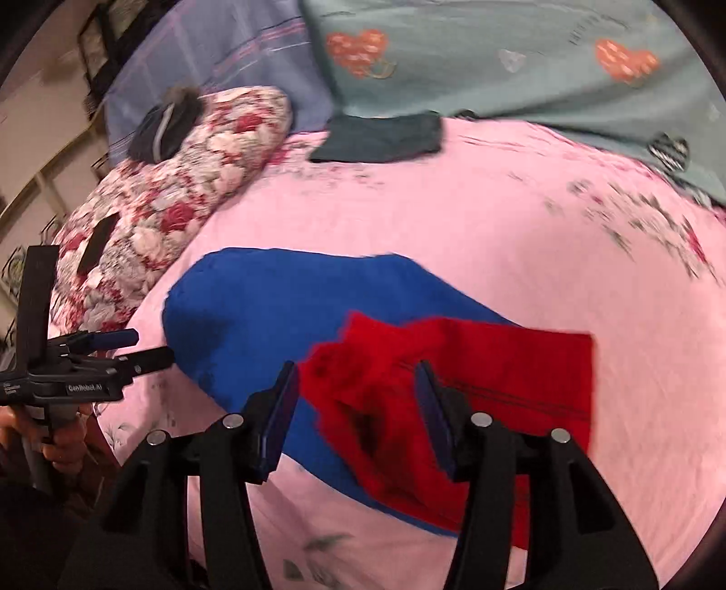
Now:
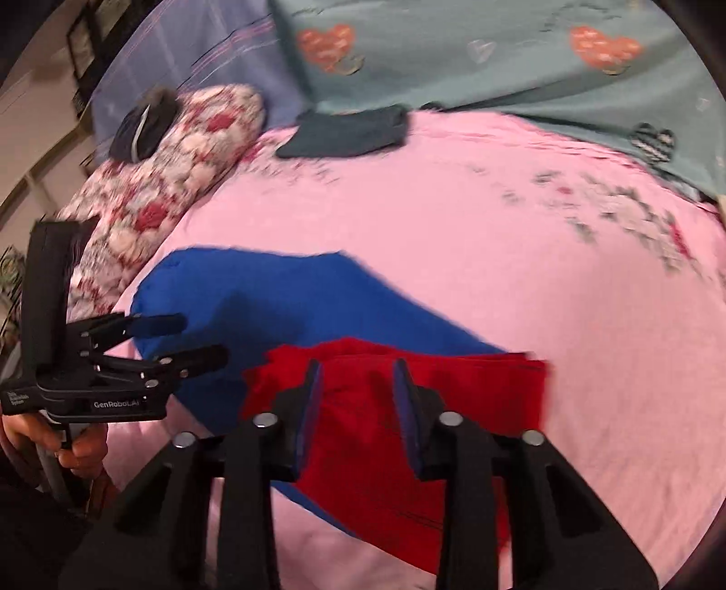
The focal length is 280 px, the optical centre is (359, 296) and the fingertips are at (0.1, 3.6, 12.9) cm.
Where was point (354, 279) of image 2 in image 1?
[414, 280]
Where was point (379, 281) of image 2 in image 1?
[440, 282]
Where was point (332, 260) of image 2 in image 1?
[389, 261]
